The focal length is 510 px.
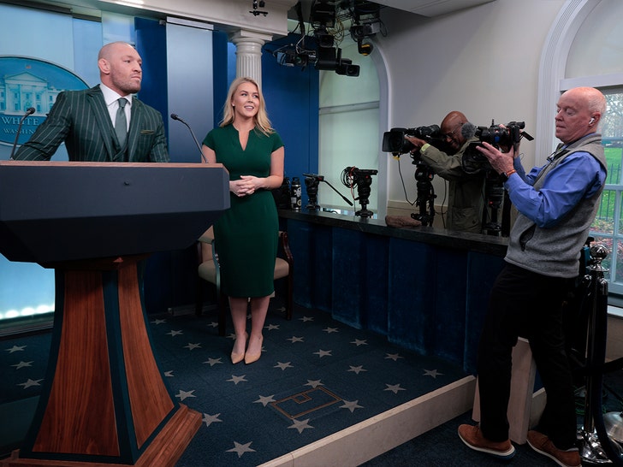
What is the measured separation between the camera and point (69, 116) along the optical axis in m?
1.67

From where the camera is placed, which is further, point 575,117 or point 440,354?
point 440,354

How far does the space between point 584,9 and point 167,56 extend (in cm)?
307

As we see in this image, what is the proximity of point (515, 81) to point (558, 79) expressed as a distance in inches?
14.7

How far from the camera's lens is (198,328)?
11.6ft

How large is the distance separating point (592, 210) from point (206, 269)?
242 cm

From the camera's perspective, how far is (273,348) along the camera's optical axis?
10.2 ft

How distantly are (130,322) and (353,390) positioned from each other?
4.40ft

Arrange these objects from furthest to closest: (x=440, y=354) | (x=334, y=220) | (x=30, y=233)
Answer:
(x=334, y=220) > (x=440, y=354) > (x=30, y=233)

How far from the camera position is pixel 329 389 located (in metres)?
2.57

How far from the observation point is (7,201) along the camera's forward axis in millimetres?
1158

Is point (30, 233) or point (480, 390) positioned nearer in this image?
point (30, 233)

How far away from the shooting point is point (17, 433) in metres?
2.04

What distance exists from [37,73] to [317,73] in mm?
2828

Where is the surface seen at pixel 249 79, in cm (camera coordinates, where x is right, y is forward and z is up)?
(-33, 265, 81)

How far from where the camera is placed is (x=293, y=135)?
530cm

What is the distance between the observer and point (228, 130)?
2670mm

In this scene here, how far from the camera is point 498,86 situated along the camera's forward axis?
436 cm

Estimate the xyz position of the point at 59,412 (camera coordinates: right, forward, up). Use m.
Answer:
(-0.76, 1.53, -0.54)

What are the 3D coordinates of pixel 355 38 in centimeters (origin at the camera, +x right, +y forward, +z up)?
(44, 508, 196)

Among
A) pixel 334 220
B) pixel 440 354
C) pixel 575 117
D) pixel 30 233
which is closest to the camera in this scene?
pixel 30 233

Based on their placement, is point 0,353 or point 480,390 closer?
point 480,390

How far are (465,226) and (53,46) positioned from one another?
10.5 ft
